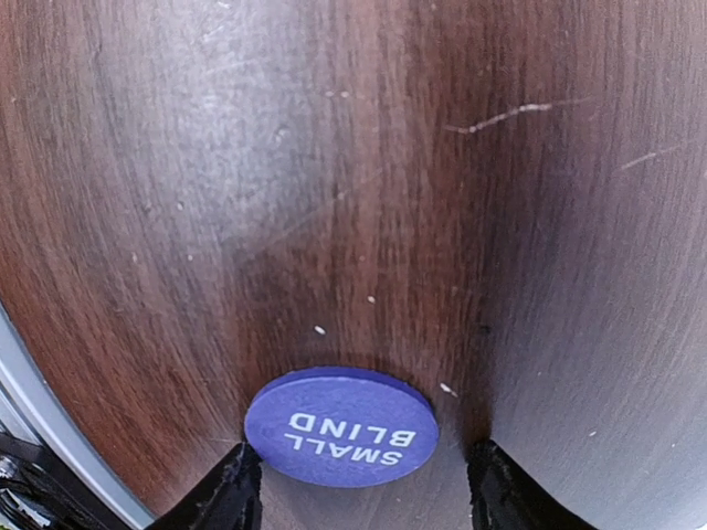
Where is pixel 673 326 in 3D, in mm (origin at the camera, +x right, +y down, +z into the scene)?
(80, 16, 71)

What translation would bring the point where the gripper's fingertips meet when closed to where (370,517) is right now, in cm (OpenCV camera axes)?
(0.2, 3.6, 1.9)

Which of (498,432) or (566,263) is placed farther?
(498,432)

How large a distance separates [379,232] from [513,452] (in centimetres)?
7.8

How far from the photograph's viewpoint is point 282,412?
7.9 cm

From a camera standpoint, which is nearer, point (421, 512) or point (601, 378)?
point (601, 378)

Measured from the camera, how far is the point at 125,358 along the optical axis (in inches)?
3.05

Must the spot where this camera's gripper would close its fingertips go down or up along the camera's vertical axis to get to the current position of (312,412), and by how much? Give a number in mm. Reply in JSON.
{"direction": "up", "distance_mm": 21}

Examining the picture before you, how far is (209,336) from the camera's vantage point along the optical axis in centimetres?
7.3

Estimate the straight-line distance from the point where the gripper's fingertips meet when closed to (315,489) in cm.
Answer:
2.4

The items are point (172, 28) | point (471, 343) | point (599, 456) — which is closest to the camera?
point (172, 28)

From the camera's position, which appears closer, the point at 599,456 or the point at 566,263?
the point at 566,263

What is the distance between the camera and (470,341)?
0.072 metres

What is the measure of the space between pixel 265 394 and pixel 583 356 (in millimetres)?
73

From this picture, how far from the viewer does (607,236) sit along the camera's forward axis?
0.199 ft

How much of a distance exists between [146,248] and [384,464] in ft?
0.250

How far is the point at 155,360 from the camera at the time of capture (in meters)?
0.077

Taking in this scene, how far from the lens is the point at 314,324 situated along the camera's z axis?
2.77 inches

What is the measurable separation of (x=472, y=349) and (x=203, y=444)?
7.8 cm

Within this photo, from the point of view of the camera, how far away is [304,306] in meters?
0.069

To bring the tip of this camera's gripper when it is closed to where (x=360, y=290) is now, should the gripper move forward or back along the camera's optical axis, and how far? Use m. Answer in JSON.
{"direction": "back", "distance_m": 0.025}

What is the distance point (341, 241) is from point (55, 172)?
59mm

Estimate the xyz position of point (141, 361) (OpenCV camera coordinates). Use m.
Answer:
(-0.052, 0.024, 0.077)

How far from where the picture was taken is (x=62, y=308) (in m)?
0.071

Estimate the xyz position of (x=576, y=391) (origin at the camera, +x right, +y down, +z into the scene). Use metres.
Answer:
(0.055, 0.033, 0.080)

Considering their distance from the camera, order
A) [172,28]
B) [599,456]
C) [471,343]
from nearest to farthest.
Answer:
[172,28], [471,343], [599,456]

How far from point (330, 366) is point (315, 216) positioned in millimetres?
33
